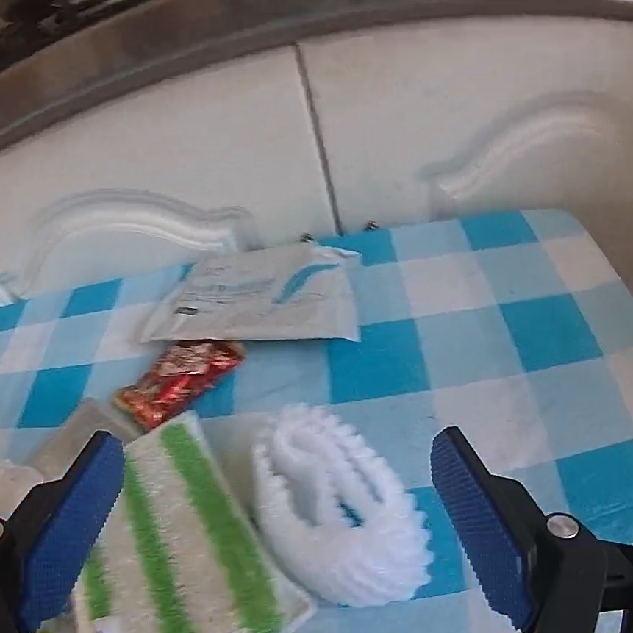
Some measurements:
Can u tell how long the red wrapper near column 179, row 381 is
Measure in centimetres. 7.4 centimetres.
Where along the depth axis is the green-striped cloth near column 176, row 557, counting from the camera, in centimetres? 15.7 centimetres.
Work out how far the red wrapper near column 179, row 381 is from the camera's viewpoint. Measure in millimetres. 257 millimetres.
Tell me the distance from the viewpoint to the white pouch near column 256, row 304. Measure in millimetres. 286 millimetres.
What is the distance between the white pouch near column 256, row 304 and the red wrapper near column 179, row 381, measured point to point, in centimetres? 6.9 centimetres.
